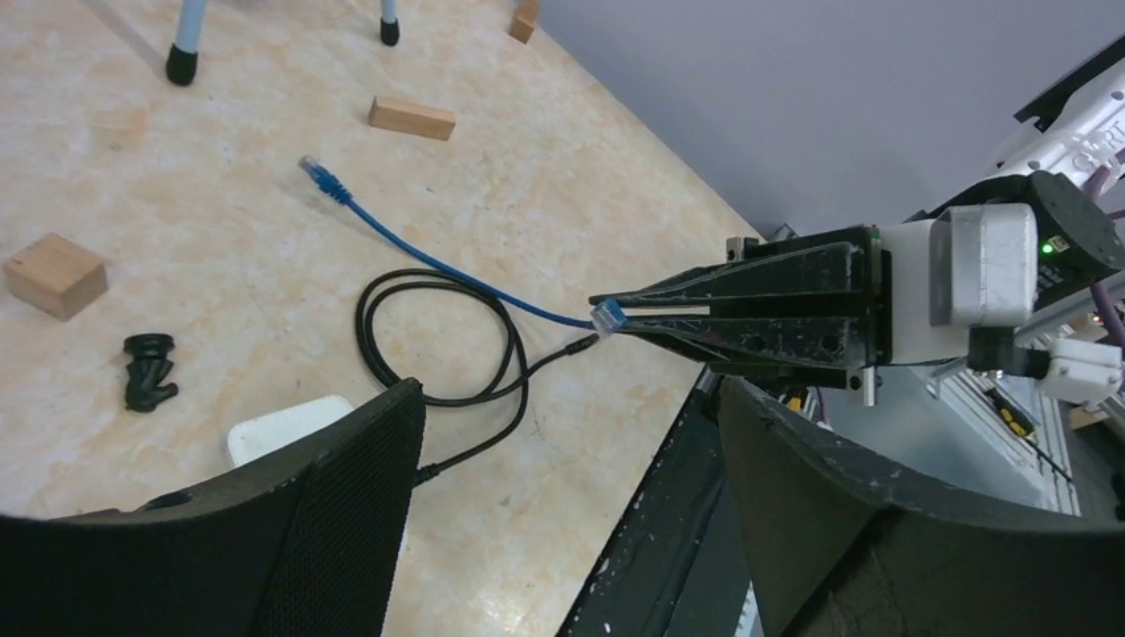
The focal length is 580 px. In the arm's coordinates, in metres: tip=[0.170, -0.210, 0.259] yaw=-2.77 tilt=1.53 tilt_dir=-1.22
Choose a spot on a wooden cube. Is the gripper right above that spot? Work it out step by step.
Wooden cube: at (56, 272)
Going straight down, the gripper lands at: (362, 589)
Offset right in the image: about -0.196 m
Offset up in the image: about 0.127 m
Image right, in the arm's axes = (cos(yaw), sin(yaw)) = (cos(-2.77), sin(-2.77)) = (-0.932, -0.363)
Image up, in the arm's axes = (-sin(yaw), cos(yaw)) = (0.363, -0.932)
Move = offset right * image right + offset up * image up = -0.196 * (-0.932, -0.363) + 0.127 * (0.363, -0.932) = (0.229, -0.047) m
Target = tip + move = (0.170, -0.210) + (0.229, -0.047) = (0.399, -0.257) m
Length of the move = sqrt(0.229^2 + (-0.047)^2) = 0.234 m
Lined up (within 0.02 m)? 0.234 >= 0.02, so no
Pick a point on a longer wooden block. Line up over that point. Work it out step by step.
Longer wooden block: at (399, 116)
Going straight down, the gripper lands at: (362, 589)
Offset right in the image: about -0.057 m, ignoring height (the point only appears right of the landing spot because of the viewpoint)
Offset up in the image: about 0.386 m
Image right, in the arm's axes = (cos(yaw), sin(yaw)) = (cos(-2.77), sin(-2.77)) = (-0.932, -0.363)
Image up, in the arm's axes = (-sin(yaw), cos(yaw)) = (0.363, -0.932)
Move = offset right * image right + offset up * image up = -0.057 * (-0.932, -0.363) + 0.386 * (0.363, -0.932) = (0.193, -0.339) m
Target = tip + move = (0.170, -0.210) + (0.193, -0.339) = (0.363, -0.549) m
Length of the move = sqrt(0.193^2 + (-0.339)^2) = 0.390 m
Lined up before the move (within 0.02 m)? 0.390 >= 0.02, so no
